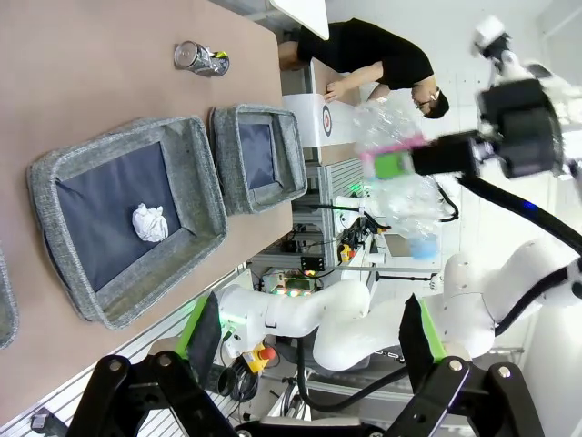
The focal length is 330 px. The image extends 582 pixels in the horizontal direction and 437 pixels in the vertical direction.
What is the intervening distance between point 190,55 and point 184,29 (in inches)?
4.31

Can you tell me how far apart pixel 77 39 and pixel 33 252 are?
1.128ft

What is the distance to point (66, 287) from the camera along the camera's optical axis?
14.38 inches

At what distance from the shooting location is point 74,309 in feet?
1.292

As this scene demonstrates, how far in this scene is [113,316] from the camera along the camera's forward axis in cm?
43.0

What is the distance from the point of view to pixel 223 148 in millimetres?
657

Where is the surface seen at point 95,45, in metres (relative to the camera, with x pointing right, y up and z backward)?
(-0.324, 0.303, -0.428)

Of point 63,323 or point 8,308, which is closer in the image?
point 8,308

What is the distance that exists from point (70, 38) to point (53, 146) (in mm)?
187

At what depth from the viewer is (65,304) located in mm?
381

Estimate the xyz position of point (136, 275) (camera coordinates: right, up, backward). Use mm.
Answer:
(-261, -86, -526)

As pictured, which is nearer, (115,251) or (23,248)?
(23,248)

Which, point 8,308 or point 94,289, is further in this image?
point 94,289

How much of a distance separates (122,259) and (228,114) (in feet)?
1.146

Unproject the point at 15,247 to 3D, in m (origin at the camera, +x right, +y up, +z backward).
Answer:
(-0.343, -0.027, -0.315)

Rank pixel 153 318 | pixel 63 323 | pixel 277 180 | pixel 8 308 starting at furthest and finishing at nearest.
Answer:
1. pixel 277 180
2. pixel 153 318
3. pixel 63 323
4. pixel 8 308

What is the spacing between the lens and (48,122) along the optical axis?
14.67 inches

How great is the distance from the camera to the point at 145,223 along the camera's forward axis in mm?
515

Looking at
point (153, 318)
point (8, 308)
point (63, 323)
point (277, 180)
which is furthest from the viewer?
point (277, 180)

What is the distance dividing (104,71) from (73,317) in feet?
1.295

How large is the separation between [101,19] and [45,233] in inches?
14.67

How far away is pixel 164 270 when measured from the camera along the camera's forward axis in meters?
0.549

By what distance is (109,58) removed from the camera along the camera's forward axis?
18.09 inches
